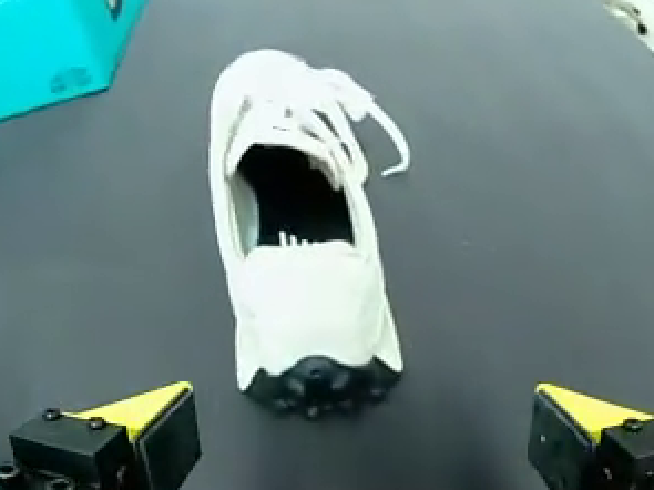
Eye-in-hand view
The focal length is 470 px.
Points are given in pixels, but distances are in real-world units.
| Euclidean the spot at column 165, row 220–the spot at column 131, row 96 | 188 mm |
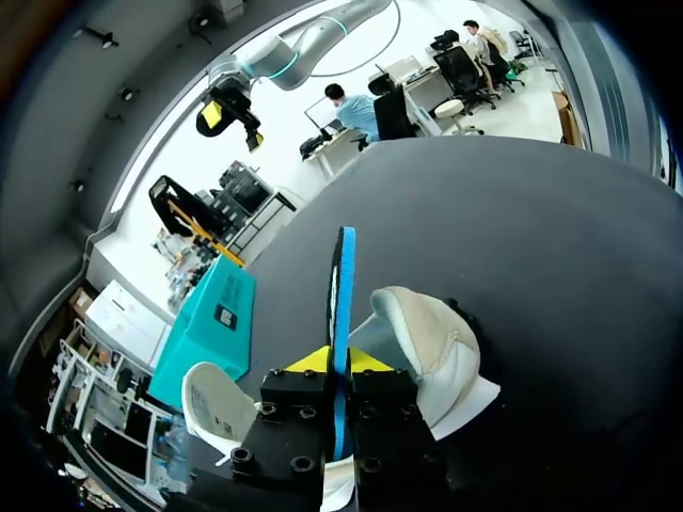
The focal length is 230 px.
| Euclidean the spot at column 518, row 347–the spot at column 446, row 195 | 256 mm |
